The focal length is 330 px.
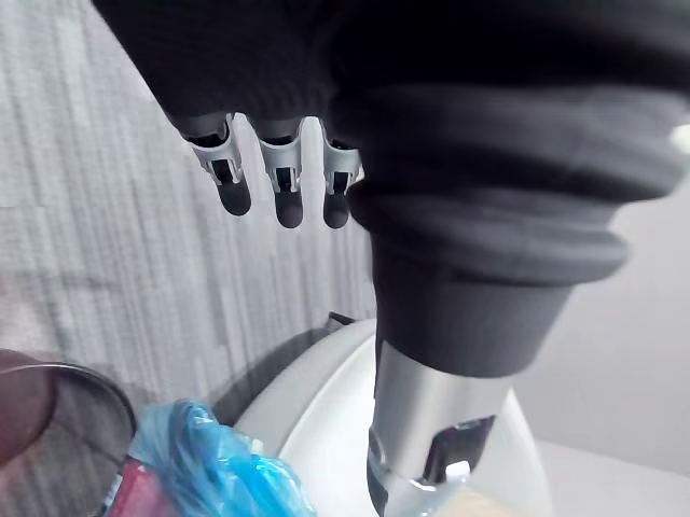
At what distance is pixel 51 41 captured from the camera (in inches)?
18.53

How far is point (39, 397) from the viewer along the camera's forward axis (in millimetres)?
476

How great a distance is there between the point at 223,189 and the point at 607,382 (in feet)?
5.432

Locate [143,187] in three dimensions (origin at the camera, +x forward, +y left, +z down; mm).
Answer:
(593, 377, -147)

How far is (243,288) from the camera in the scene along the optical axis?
30.75 inches

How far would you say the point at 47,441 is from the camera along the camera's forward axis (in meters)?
0.489

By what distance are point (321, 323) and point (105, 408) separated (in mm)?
572

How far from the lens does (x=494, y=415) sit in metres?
0.086

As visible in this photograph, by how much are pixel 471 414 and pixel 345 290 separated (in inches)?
40.39

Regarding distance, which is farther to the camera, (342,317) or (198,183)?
(342,317)

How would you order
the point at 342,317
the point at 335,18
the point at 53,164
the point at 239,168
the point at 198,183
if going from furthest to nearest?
the point at 342,317 → the point at 198,183 → the point at 53,164 → the point at 239,168 → the point at 335,18

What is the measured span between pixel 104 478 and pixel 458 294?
2.484 ft

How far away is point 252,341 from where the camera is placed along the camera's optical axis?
2.675 feet

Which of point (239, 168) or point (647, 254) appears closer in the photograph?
point (239, 168)

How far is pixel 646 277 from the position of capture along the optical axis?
116.4cm

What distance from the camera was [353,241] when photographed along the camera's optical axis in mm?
1115

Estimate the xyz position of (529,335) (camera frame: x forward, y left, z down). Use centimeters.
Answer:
(7.0, -3.8, 1.4)

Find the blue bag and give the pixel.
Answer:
(206, 469)
